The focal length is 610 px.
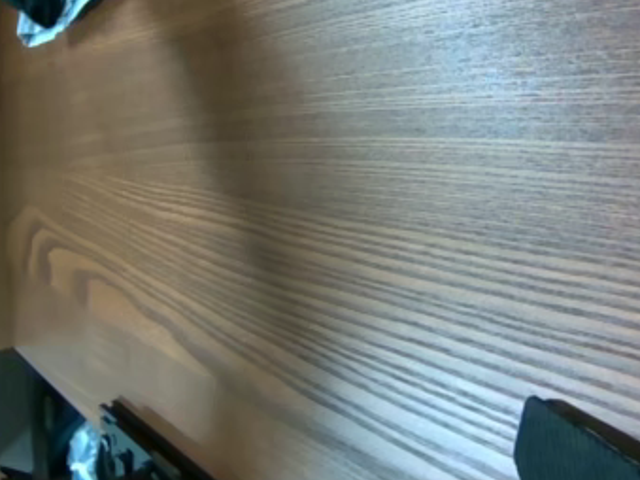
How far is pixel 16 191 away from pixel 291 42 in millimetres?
624

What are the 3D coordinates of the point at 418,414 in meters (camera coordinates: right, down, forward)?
(0.048, 0.088, 0.326)

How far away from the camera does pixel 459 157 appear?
0.286m

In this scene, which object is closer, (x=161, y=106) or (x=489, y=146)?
(x=489, y=146)

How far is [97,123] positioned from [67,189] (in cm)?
11.9

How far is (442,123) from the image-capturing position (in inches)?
11.43

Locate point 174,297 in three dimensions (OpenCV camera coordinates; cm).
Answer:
(-12.2, 4.8, 50.4)

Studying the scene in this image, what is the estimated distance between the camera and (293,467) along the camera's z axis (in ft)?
1.350

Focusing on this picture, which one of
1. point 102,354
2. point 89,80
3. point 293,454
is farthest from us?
point 102,354

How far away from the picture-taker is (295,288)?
0.385 metres

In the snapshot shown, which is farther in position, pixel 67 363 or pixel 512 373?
pixel 67 363

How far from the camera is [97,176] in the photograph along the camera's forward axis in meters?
0.598

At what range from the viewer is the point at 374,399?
0.348 meters

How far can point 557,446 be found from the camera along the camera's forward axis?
9.2 cm

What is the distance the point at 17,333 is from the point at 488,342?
81.3cm

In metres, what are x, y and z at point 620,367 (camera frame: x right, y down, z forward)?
(0.111, 0.047, 0.249)

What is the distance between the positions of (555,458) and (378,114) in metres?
0.244

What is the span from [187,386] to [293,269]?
184 mm

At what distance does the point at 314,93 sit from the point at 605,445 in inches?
11.50

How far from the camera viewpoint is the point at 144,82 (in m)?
0.498

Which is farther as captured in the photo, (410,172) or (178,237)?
(178,237)

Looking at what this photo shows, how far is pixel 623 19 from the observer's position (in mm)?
229

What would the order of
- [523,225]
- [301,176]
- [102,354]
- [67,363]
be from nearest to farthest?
[523,225]
[301,176]
[102,354]
[67,363]
